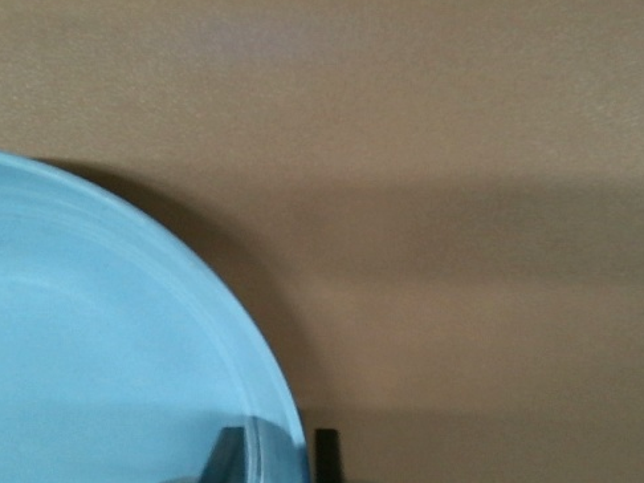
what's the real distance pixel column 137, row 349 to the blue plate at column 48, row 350 1.1 inches.
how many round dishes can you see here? there's just one, partly cut off at the left edge.
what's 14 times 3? it's 42
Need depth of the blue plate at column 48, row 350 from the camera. 6.1 inches.
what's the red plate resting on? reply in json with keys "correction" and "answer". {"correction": "the plate is light blue, not red", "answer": "a plain brown surface"}
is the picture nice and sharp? no, it's rather soft and blurry.
